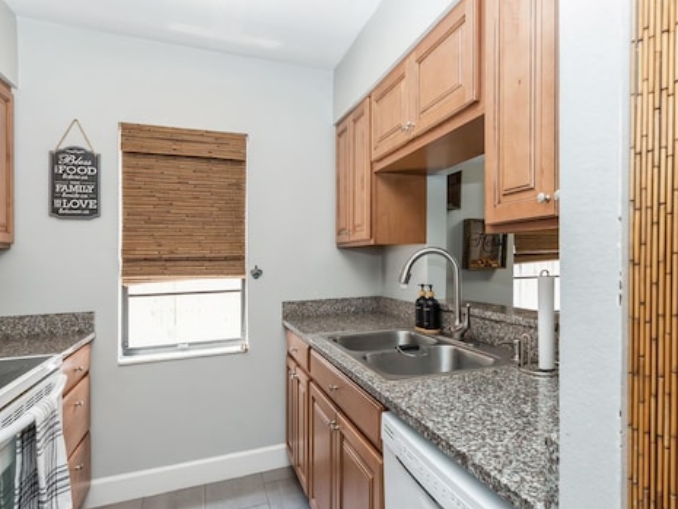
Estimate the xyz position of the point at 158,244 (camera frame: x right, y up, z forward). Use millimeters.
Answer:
(-1077, 64, 2660)

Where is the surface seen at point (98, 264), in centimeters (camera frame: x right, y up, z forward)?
(-139, -6, 261)

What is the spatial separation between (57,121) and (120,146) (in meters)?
0.33

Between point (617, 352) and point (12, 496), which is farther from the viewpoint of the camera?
point (12, 496)

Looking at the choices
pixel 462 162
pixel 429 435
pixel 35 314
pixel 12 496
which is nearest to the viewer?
pixel 429 435

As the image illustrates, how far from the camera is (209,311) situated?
2.90 m

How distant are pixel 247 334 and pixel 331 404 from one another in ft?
3.87

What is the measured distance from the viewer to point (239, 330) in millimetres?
2926

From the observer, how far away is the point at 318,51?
2.72m

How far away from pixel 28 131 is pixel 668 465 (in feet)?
10.1

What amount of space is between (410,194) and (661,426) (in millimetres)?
2061

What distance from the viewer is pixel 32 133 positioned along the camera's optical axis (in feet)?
8.25

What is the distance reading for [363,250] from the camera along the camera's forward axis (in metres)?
3.06

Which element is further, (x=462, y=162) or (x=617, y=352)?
(x=462, y=162)

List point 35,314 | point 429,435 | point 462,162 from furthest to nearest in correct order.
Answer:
1. point 35,314
2. point 462,162
3. point 429,435

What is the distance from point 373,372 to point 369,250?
1654 millimetres

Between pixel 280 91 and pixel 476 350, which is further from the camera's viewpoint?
pixel 280 91

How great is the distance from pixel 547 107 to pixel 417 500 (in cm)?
107

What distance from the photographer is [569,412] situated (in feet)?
1.95

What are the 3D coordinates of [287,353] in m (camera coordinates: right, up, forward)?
(-0.32, -0.65, 2.82)

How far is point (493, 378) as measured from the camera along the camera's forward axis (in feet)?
4.53

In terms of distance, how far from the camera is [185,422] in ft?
8.88

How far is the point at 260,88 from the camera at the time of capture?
2852 millimetres
